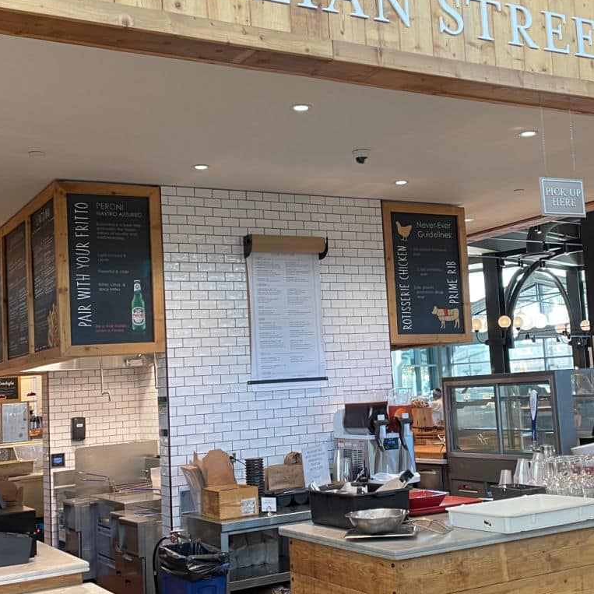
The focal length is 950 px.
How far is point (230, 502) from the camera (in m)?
5.789
